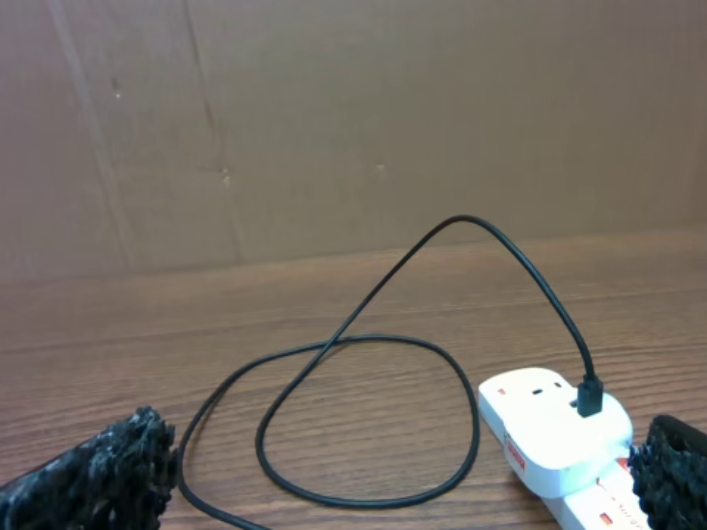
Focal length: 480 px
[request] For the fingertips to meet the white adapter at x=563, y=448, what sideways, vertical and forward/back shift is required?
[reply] 8.0cm right, 12.7cm down, 12.2cm forward
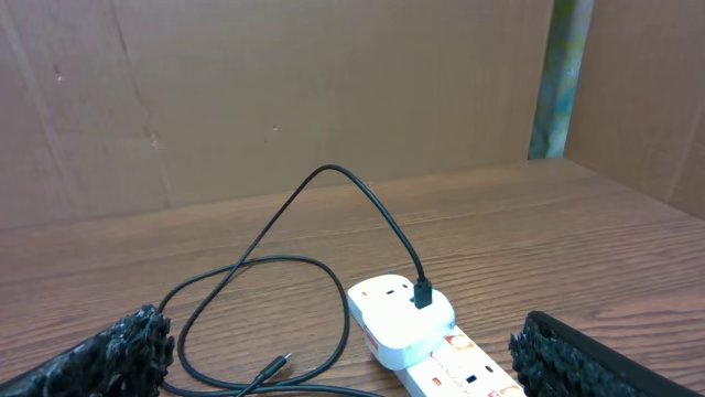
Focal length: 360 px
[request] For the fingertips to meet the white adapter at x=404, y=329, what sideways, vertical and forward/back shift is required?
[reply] 4.0cm right, 12.7cm down, 12.8cm forward
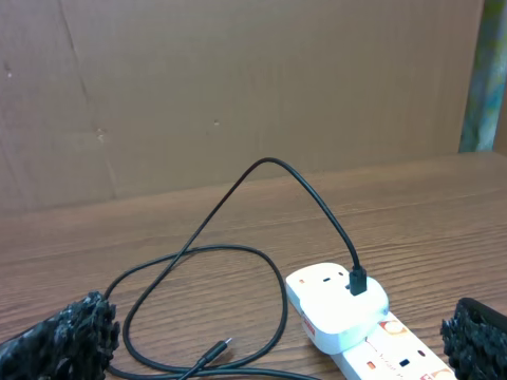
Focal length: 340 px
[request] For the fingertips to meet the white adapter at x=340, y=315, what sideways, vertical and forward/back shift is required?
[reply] 4.0cm right, 12.7cm down, 12.8cm forward
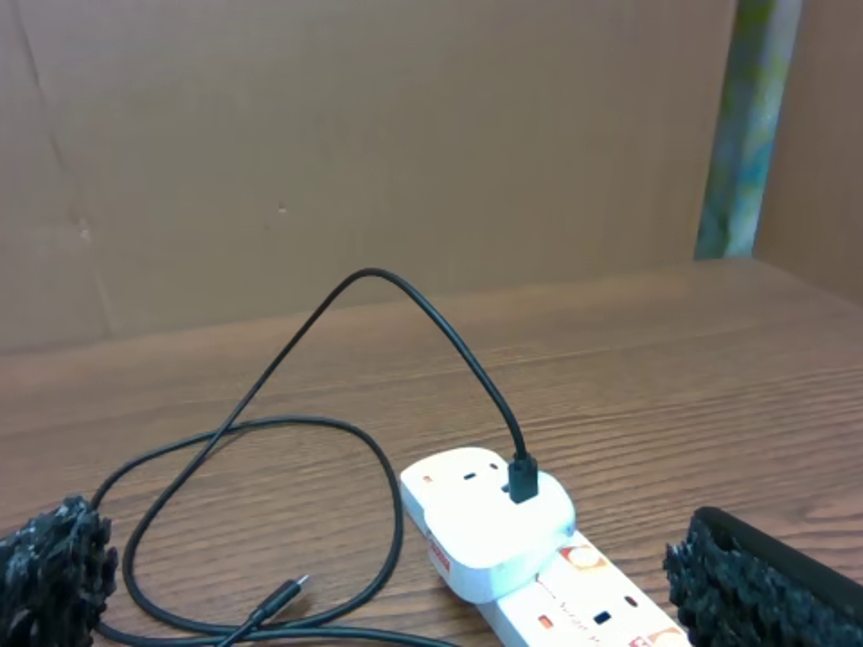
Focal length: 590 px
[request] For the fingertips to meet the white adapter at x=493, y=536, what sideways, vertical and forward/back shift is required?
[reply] 4.0cm right, 12.8cm down, 12.9cm forward
